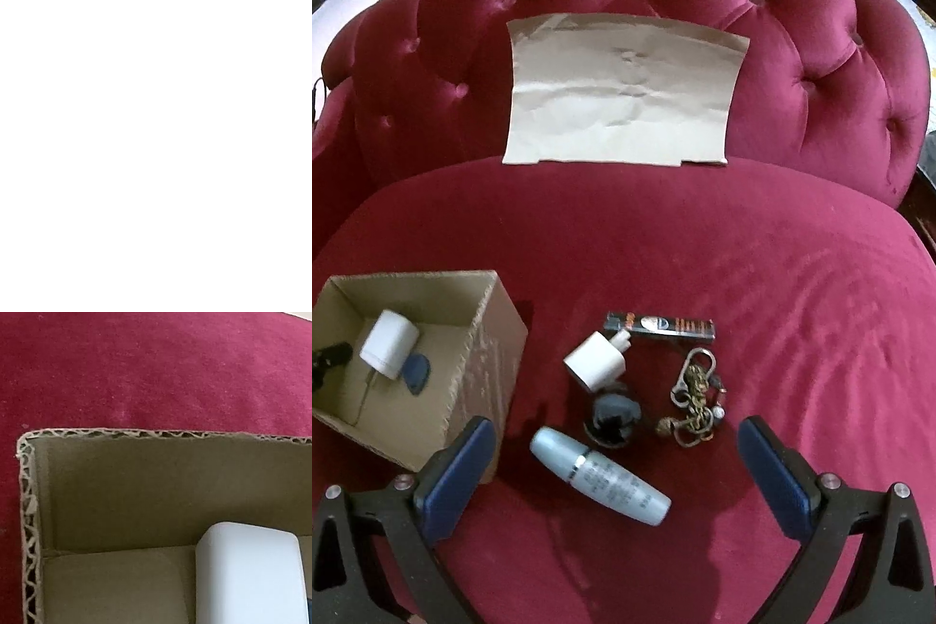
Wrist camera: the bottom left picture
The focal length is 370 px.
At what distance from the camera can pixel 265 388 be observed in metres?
0.251

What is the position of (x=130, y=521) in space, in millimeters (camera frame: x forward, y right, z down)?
(129, -9, 19)

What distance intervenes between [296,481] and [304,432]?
116 millimetres

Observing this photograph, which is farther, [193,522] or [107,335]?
[107,335]

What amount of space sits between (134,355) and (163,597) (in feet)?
0.528

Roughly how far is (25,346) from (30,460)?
0.171 m

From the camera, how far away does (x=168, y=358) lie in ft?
0.799

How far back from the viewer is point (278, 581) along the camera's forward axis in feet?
0.413

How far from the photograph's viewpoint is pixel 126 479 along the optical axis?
111mm

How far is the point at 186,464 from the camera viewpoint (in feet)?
0.363

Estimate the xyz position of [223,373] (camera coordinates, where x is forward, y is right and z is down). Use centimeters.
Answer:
(24.8, 4.9, -6.6)

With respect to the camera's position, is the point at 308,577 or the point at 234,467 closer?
the point at 234,467

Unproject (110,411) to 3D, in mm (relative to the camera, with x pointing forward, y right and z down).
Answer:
(197, -23, -31)

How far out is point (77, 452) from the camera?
9.6 centimetres

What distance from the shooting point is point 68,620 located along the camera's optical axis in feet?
0.398

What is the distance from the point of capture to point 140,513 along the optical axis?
0.127 m

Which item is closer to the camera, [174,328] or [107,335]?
[107,335]

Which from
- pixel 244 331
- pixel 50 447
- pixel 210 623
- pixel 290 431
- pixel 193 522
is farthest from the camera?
pixel 244 331

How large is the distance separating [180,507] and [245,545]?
28 millimetres

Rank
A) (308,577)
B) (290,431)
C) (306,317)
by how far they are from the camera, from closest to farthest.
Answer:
1. (308,577)
2. (290,431)
3. (306,317)

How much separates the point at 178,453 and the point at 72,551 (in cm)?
6.2

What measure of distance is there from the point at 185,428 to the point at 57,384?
0.075 meters

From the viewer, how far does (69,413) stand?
190 mm
